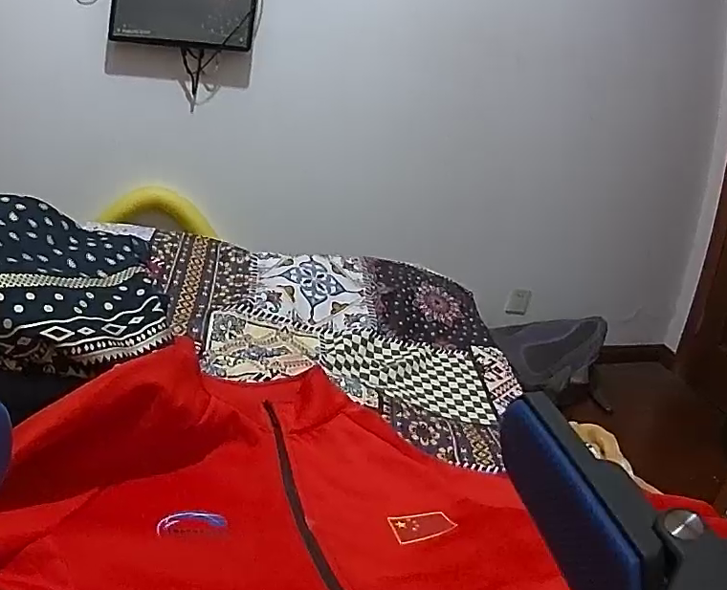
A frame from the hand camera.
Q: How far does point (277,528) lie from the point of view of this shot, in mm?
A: approximately 462 mm
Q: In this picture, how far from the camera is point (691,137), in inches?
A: approximately 78.2 in
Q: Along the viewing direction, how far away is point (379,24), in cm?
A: approximately 155.7 cm
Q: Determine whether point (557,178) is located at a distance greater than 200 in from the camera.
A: no
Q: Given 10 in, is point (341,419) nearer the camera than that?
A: no
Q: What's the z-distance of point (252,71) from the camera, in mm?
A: approximately 1522 mm
